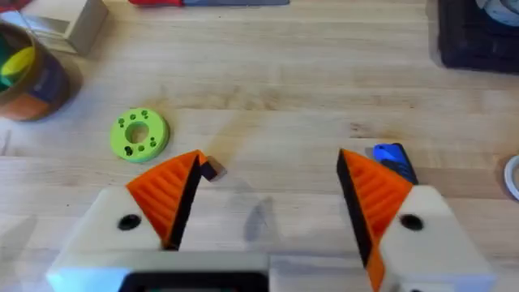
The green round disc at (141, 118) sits 0.480 m from the camera.
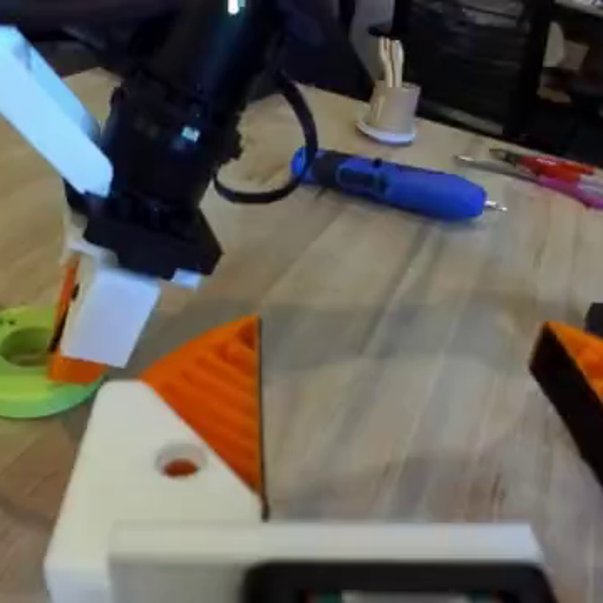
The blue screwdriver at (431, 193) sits 0.622 m from the camera.
